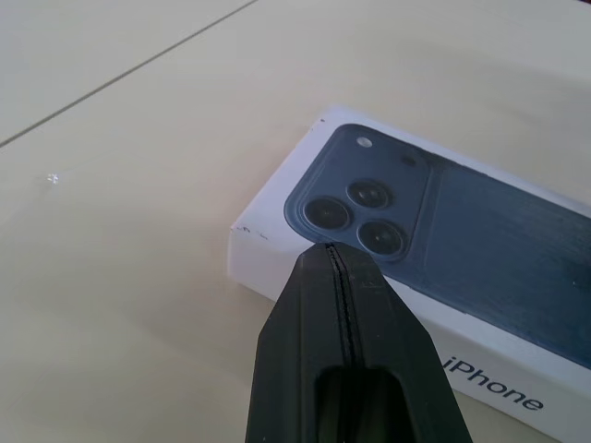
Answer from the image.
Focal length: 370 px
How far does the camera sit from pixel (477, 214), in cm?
12.9cm

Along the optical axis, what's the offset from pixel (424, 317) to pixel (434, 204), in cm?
3.1cm

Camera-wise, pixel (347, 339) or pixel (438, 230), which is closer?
pixel (347, 339)

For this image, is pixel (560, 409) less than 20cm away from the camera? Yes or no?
yes

